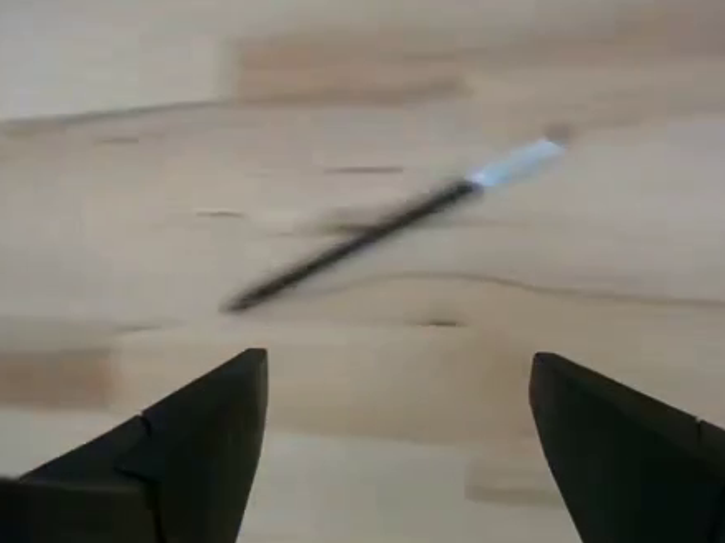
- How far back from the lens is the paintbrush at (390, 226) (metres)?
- 0.203 m
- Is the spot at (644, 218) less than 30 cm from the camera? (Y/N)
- Y
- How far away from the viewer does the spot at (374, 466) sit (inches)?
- 8.2 in
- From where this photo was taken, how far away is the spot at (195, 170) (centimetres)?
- 22.1 cm
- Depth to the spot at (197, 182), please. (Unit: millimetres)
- 221 mm
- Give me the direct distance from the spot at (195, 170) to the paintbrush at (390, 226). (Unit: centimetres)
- 8.5 cm
